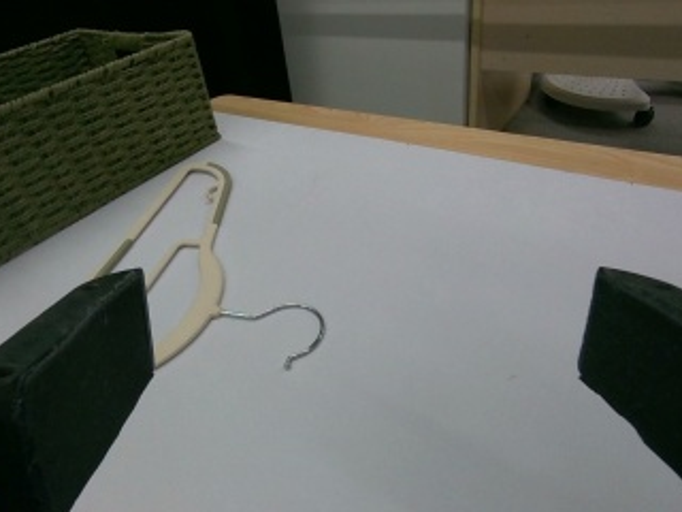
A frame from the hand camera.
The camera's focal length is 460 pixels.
**How far away from the viewer does pixel column 216, row 210 sit? Report lengths in inches.**
16.4 in

**How far is pixel column 88, row 144 from me, looking through this camera? Report lengths in inches.**
17.0 in

**I want to know how far pixel column 216, row 210 is from pixel column 401, row 65. Report lengths in inches.**
52.2 in

